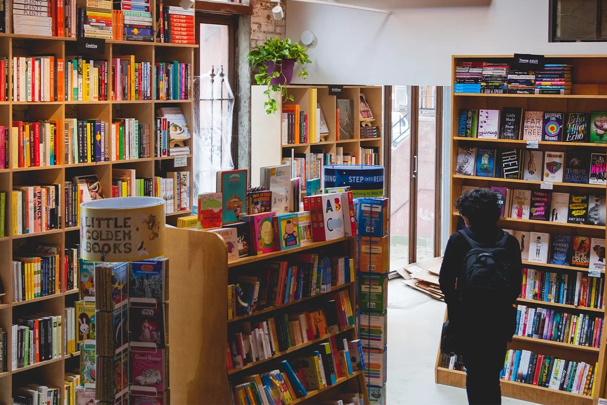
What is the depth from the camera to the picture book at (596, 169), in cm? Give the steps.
Edge pixels: (599, 153), (597, 184)
Physical size parallel to the image plane ≈ 22.1 cm
Size in the image = √((599 - 597)² + (184 - 153)²) = 31 px
Focal length ≈ 770 px
Distance = focal length × physical size / size in the image = 770 × 22.1 / 31 = 548.9 cm
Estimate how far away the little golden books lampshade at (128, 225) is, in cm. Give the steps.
Edge pixels: (80, 229), (164, 229)
Physical size parallel to the image plane ≈ 37.3 cm
Size in the image = 164 - 80 = 84 px
Distance = focal length × physical size / size in the image = 770 × 37.3 / 84 = 341.9 cm
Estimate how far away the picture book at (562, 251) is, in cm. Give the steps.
Edge pixels: (562, 235), (559, 265)
Physical size parallel to the image plane ≈ 22.3 cm
Size in the image = √((562 - 559)² + (265 - 235)²) = 30 px
Distance = focal length × physical size / size in the image = 770 × 22.3 / 30 = 572.4 cm
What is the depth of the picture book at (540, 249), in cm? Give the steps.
Edge pixels: (540, 232), (537, 262)
Physical size parallel to the image plane ≈ 22.5 cm
Size in the image = √((540 - 537)² + (262 - 232)²) = 30 px
Distance = focal length × physical size / size in the image = 770 × 22.5 / 30 = 577.5 cm
